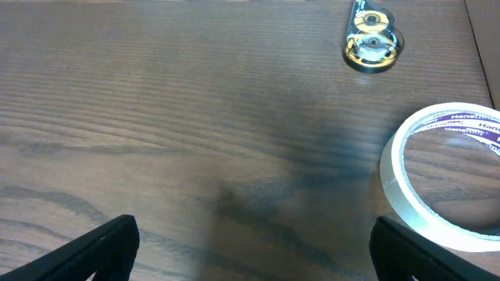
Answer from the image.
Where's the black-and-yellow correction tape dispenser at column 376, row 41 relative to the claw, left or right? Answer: right
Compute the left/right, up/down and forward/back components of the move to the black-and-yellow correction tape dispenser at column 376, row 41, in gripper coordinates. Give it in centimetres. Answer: Move the gripper 10.4 centimetres to the right, 5.4 centimetres up and 15.7 centimetres forward.
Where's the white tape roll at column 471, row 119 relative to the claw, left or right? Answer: right
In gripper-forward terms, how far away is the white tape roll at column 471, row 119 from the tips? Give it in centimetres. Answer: Still 8.6 centimetres.
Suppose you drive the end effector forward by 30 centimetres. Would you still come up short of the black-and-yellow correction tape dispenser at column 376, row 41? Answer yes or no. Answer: No.
